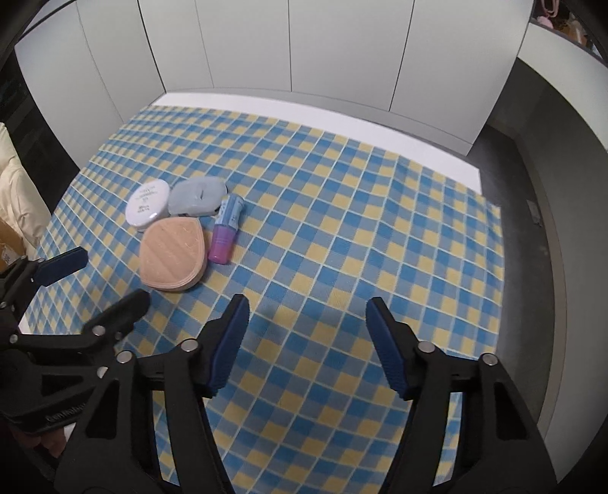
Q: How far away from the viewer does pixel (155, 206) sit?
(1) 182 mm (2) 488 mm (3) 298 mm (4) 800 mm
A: 1
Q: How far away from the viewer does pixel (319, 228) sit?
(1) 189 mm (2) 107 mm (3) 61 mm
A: 1
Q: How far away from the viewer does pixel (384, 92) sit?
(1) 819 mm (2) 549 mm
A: 1
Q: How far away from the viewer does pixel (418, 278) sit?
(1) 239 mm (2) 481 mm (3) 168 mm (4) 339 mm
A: 3
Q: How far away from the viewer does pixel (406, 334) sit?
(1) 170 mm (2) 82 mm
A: 2
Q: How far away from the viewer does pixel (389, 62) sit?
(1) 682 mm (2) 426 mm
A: 1
